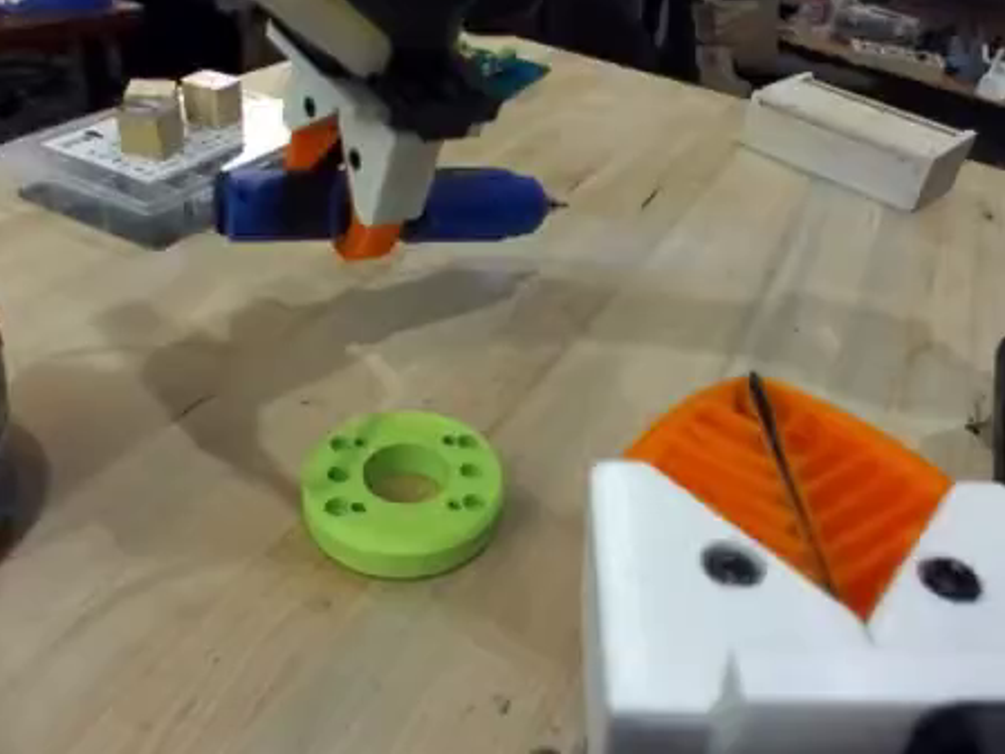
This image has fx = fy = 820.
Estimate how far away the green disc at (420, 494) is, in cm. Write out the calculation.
Actual size ≈ 8.3 cm
Opposite edges: (303, 494), (501, 494)
Size in pixels = 501 - 303 = 198 px
Distance from the camera = focal length * actual size / size in pixels = 820 * 8.3 / 198 = 34.4 cm
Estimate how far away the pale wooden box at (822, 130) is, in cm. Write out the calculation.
Actual size ≈ 19.6 cm
Opposite edges: (751, 105), (954, 177)
Size in pixels = sqrt((954 - 751)^2 + (177 - 105)^2) = 215 px
Distance from the camera = focal length * actual size / size in pixels = 820 * 19.6 / 215 = 74.8 cm
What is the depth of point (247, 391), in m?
0.419
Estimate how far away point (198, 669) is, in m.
0.294
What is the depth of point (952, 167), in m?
0.757
